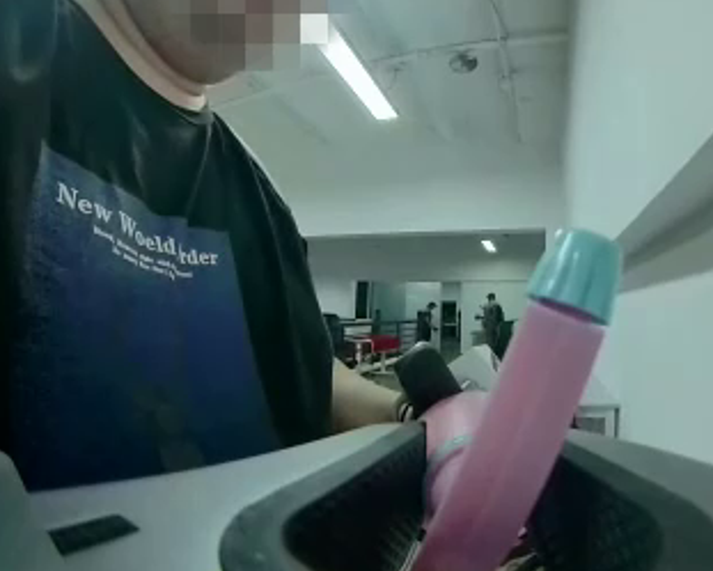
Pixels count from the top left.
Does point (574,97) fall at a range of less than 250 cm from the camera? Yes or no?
Yes.

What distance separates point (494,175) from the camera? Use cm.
It's about 335.4 cm away.

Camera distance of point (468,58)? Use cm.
198.4 cm, roughly.

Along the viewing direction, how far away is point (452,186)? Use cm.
It's 358.5 cm away.

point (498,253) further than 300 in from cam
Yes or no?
No.

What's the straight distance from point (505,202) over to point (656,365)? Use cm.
I'd say 269.8 cm.

